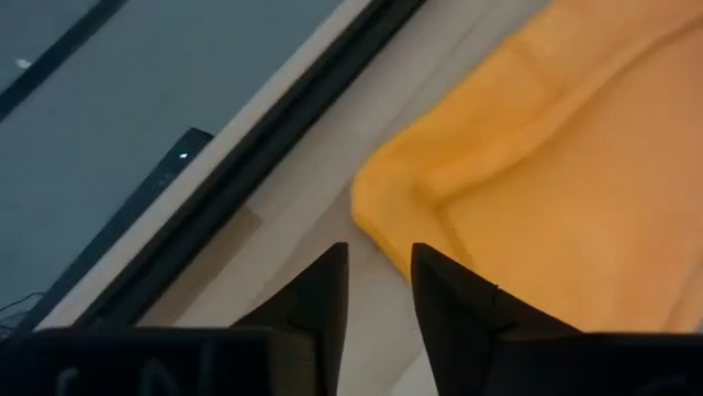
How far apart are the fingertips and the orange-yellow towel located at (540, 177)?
5.6 inches
